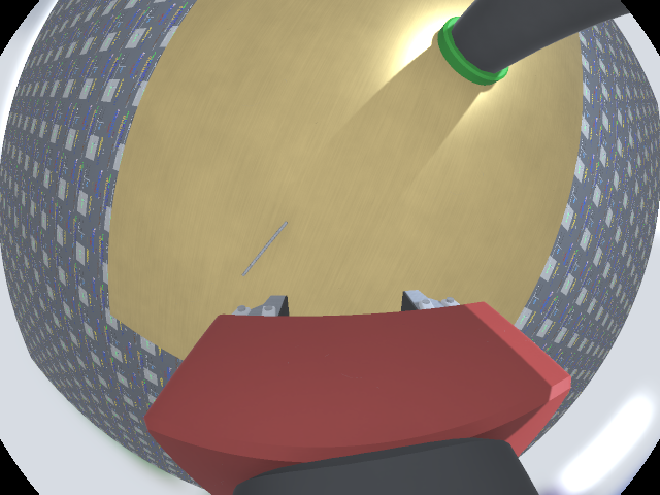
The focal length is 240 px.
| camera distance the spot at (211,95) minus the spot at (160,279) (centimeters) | -5 |
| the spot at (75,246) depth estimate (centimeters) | 97 |
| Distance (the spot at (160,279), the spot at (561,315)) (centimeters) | 221 |
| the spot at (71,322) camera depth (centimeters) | 113 |
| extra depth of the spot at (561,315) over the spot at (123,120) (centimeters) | 33 |
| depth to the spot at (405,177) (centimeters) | 21 |
